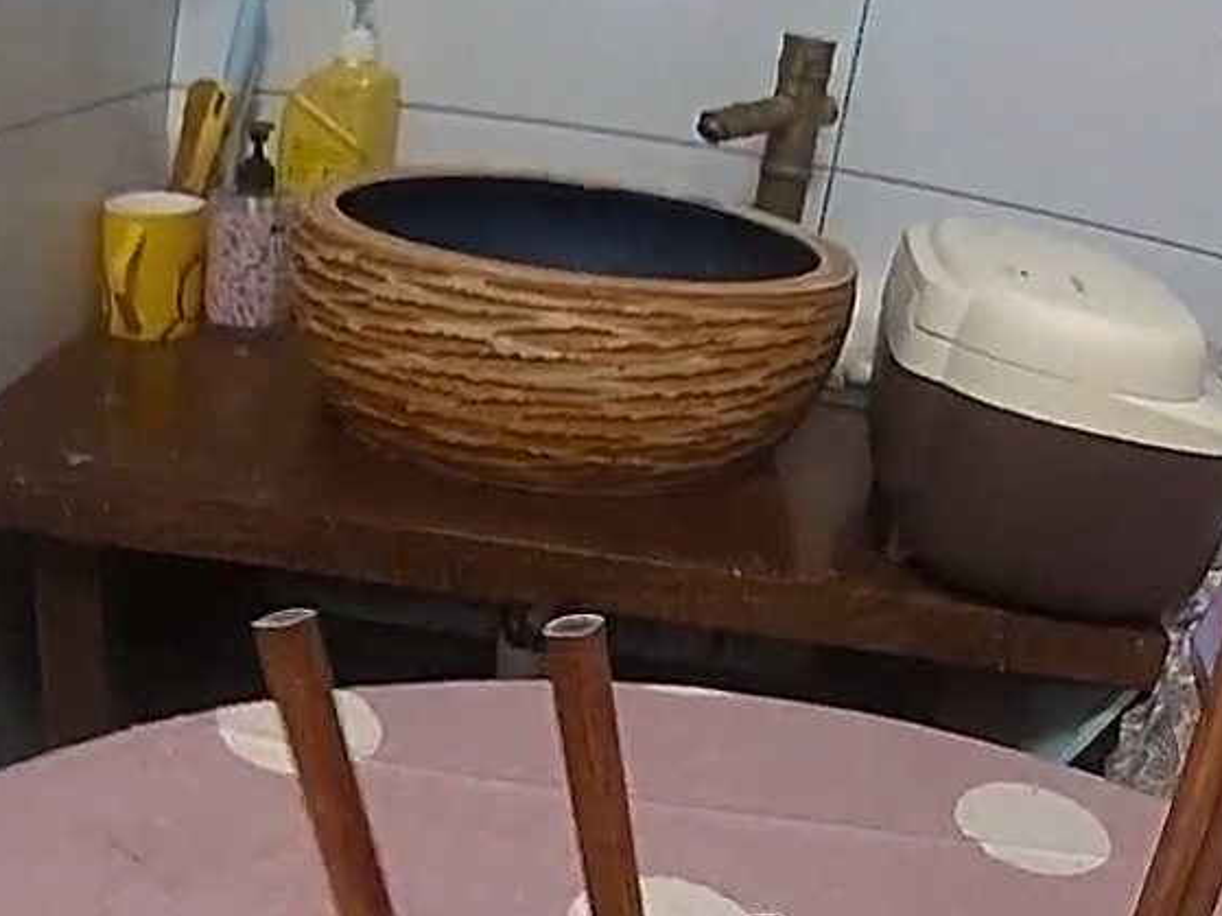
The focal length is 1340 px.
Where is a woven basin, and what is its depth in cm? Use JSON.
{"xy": [573, 324], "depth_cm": 72.9}
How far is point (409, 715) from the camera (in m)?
0.57
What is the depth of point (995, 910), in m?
0.52
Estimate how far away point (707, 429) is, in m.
0.80
